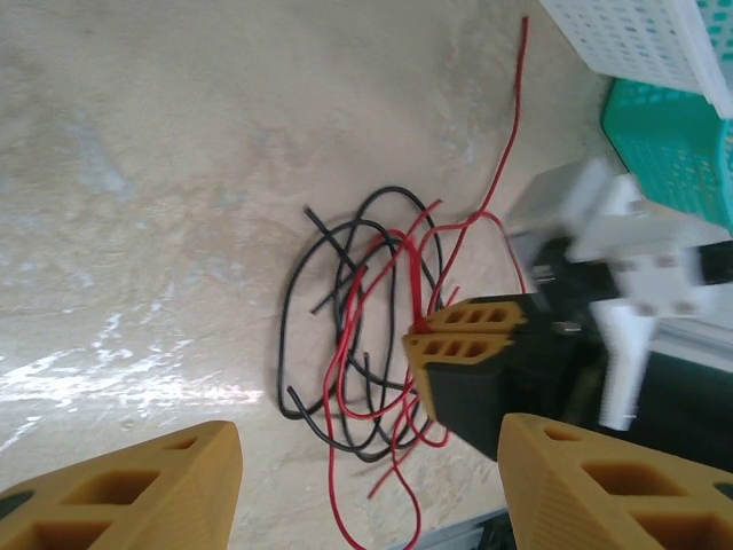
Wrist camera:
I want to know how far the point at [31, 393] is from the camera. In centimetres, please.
16.8 cm.
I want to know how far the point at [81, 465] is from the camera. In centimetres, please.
Approximately 7.2 cm.
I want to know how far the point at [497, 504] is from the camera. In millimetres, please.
481 mm, roughly.
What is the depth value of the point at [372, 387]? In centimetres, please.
29.8 cm.
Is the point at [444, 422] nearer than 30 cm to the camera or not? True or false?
True.
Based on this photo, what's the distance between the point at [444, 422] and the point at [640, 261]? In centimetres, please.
Straight line: 12.4 cm.
